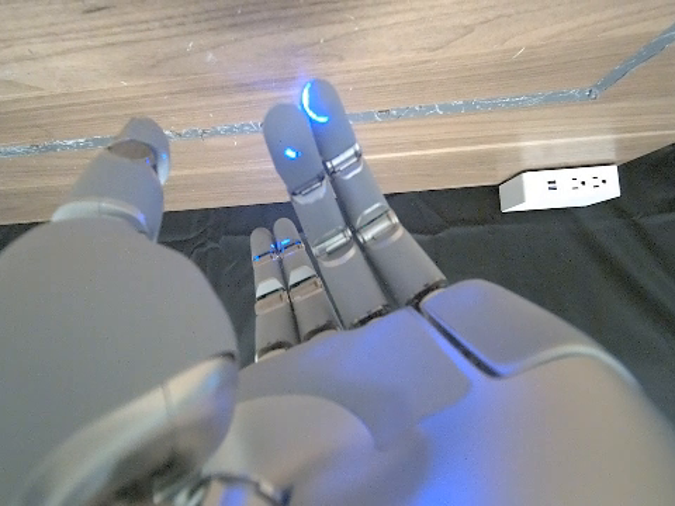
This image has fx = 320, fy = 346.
(1) From this photo, how wide is the white power strip at pixel (556, 189) (cm)? Roughly is fine.
Solution: 6
(2) Range to the white power strip at pixel (556, 189) (cm)? Roughly is fine.
Solution: 46
